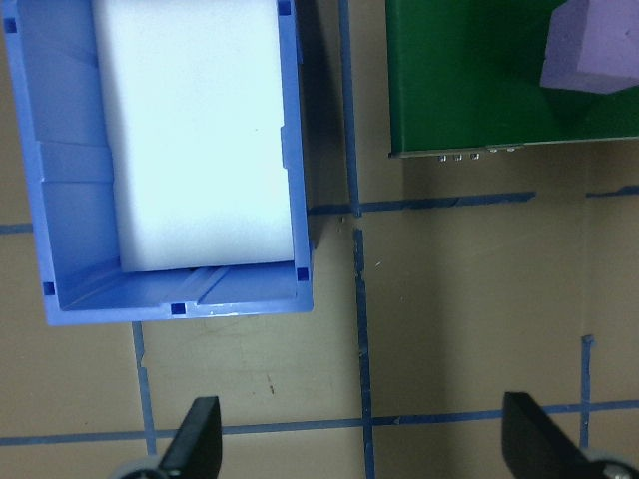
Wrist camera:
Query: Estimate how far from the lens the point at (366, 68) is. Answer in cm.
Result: Roughly 45.5cm from the viewpoint.
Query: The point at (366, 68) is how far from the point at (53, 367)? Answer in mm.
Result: They're about 462mm apart.
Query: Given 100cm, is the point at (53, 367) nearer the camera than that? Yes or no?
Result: Yes
